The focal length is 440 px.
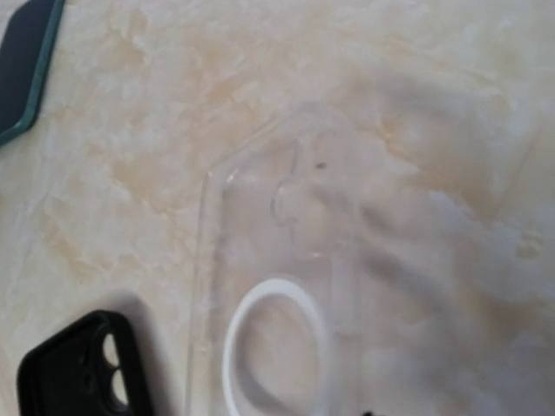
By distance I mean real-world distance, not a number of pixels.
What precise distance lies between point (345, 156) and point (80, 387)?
0.152 metres

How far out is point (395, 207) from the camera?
14.6 centimetres

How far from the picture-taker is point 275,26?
19.6cm

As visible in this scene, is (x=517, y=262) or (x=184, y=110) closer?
(x=517, y=262)

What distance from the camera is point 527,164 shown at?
13.0 centimetres

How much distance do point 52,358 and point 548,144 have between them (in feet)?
0.737

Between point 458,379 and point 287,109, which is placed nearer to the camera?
point 458,379

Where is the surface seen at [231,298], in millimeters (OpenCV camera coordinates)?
(-17, 34, 164)

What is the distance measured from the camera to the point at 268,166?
174 millimetres

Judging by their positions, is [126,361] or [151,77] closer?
[126,361]

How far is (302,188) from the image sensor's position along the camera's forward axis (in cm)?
16.4

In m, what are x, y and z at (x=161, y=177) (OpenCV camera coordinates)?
(-0.053, -0.014, 0.199)

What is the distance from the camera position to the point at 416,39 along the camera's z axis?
0.161m

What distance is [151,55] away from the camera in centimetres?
23.2

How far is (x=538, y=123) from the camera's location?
0.132 m

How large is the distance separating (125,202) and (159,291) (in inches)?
2.01

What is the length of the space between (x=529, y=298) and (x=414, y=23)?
110 millimetres

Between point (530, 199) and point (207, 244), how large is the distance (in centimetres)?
11.8

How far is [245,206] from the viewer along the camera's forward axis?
0.568 ft

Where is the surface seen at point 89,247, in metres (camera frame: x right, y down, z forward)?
(-0.092, 0.019, 0.208)

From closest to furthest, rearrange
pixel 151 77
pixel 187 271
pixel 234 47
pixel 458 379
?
pixel 458 379, pixel 187 271, pixel 234 47, pixel 151 77

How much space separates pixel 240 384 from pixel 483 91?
0.133 metres

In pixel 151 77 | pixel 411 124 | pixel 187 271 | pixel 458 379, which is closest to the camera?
pixel 458 379
